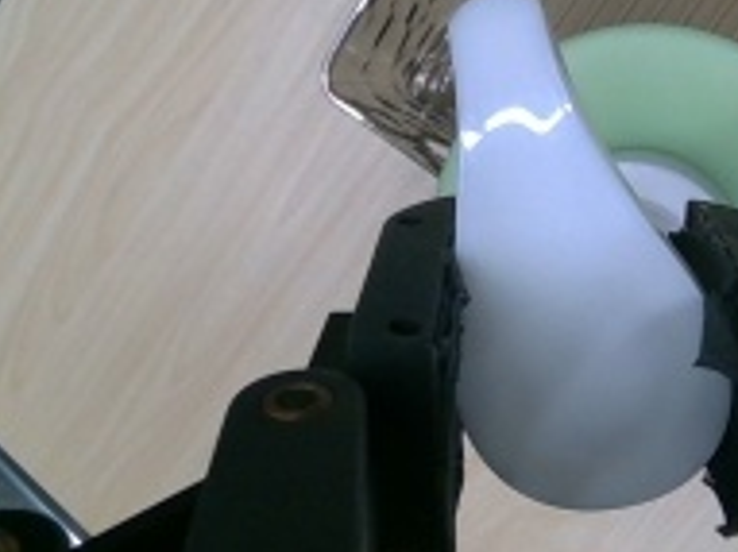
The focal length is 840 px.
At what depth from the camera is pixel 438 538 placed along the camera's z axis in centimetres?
8.3

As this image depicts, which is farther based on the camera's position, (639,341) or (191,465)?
(191,465)

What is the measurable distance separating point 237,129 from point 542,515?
219mm

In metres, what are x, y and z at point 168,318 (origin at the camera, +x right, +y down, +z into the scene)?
(-0.094, 0.020, 0.422)

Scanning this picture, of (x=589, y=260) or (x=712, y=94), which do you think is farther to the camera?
(x=712, y=94)

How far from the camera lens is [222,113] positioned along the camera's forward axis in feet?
1.28

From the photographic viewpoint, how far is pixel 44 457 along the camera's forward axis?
1.537ft

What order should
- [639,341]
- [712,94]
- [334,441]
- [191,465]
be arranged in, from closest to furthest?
[334,441] < [639,341] < [712,94] < [191,465]

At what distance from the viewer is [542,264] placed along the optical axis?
0.306 ft

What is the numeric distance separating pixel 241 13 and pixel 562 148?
0.30 meters

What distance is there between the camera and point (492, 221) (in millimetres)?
98

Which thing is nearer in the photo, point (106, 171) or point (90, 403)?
point (106, 171)

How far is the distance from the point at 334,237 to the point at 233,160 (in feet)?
0.19

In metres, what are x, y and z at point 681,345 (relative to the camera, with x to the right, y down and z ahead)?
(0.034, 0.008, 0.088)

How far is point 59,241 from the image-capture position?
1.440 feet

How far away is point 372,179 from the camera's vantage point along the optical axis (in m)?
0.37

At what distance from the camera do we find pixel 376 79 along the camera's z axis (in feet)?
1.05

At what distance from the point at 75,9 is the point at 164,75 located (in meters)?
0.06

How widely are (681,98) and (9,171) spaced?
375mm

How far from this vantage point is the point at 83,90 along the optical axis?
417 mm

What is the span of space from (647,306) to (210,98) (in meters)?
0.33

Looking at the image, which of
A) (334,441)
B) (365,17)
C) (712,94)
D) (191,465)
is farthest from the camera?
(191,465)

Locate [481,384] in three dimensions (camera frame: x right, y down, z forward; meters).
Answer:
(0.013, 0.012, 0.097)
